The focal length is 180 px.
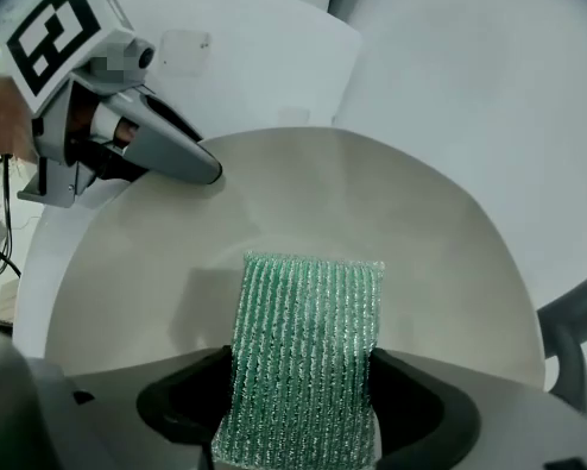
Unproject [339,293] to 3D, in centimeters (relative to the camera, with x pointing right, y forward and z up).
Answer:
(2.3, 8.6, -2.9)

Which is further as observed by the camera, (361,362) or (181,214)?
(181,214)

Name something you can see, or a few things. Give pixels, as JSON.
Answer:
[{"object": "green mesh scrubber", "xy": [303, 361]}]

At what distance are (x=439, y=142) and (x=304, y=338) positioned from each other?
0.916ft

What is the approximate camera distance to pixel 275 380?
6.5cm

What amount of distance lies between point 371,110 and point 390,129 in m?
0.047

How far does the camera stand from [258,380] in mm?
65

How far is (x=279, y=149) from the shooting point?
15.2 cm

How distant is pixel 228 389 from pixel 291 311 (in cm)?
5.0

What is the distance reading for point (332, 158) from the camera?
0.488ft

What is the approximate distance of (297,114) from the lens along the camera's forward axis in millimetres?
269

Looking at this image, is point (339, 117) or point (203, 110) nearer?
point (203, 110)

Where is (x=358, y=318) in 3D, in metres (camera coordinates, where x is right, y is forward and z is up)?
(0.033, 0.080, -0.041)

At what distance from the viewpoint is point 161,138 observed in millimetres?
97

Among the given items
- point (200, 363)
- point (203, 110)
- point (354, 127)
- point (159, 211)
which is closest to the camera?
point (200, 363)

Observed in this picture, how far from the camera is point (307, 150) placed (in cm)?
15.0

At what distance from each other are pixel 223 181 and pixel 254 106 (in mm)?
154

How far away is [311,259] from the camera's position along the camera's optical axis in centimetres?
9.6
